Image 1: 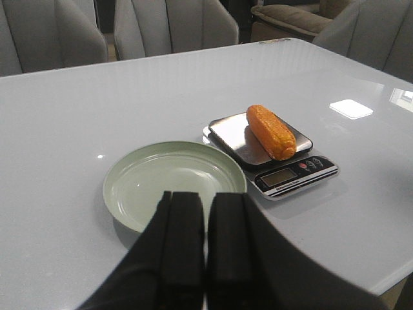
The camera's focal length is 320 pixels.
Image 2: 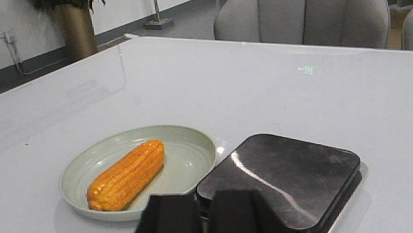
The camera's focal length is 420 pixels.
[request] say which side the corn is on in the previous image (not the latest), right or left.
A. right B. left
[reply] A
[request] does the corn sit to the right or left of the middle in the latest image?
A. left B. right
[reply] A
